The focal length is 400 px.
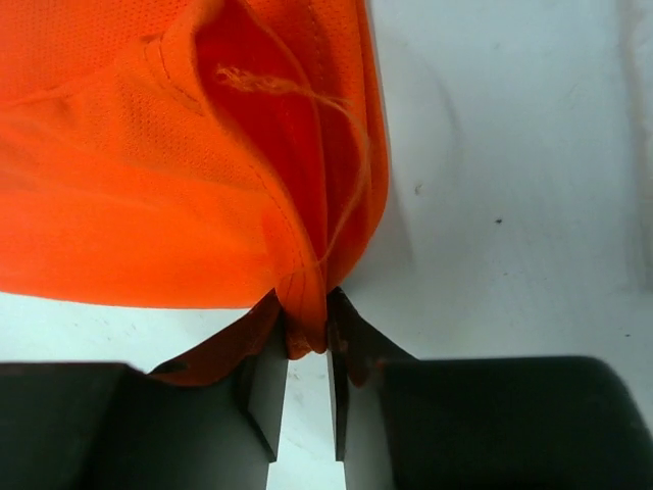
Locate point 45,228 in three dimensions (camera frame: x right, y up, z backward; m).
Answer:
(-0.122, 0.010, -0.175)

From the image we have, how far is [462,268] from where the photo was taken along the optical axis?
12.3 cm

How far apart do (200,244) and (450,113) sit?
0.098m

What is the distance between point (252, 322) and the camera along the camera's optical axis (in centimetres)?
10.3

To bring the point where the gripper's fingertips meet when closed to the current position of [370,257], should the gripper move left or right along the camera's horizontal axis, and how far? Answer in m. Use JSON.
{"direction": "right", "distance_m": 0.022}

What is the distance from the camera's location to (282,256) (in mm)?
130

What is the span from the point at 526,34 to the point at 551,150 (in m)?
0.027

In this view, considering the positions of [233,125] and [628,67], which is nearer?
[628,67]

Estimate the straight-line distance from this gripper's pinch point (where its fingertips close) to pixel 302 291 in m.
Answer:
0.023

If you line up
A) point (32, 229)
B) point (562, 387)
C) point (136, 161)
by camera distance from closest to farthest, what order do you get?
point (562, 387) < point (136, 161) < point (32, 229)

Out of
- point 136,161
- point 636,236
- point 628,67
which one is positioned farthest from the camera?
point 136,161

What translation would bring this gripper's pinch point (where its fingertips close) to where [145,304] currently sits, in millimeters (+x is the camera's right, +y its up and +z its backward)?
(-78, -9, -39)

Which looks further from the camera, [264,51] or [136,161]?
[136,161]

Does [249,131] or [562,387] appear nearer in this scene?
[562,387]

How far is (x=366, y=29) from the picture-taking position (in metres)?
0.088

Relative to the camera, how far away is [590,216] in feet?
0.321

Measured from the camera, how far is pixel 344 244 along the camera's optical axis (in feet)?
0.401

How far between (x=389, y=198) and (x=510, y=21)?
0.051 metres

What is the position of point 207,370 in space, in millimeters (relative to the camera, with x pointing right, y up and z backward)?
(-20, -22, -72)

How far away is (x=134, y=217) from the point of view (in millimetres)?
150

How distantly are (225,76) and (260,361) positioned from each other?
7.0cm

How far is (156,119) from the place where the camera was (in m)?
0.114

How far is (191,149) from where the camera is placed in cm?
11.7

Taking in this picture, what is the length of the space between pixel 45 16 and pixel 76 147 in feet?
0.129

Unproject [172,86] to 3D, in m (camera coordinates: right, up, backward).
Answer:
(-0.038, 0.043, -0.104)

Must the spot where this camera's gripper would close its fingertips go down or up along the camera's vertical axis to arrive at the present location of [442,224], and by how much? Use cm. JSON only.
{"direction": "up", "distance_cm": 2.4}

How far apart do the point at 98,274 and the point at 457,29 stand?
0.581ft
